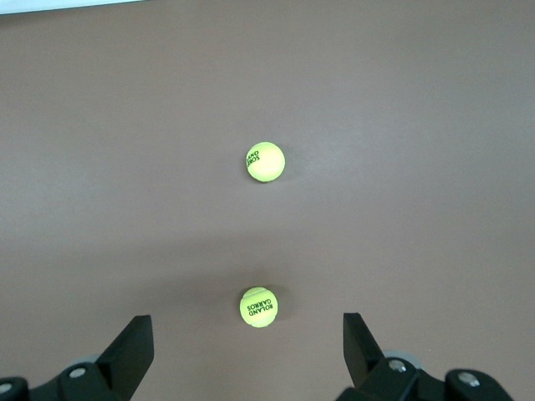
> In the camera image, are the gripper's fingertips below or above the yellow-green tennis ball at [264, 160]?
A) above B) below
B
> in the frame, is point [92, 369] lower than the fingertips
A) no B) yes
B
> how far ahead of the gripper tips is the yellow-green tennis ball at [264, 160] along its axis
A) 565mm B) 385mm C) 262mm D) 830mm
B
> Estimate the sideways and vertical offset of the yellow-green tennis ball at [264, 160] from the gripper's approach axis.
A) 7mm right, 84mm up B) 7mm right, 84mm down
A
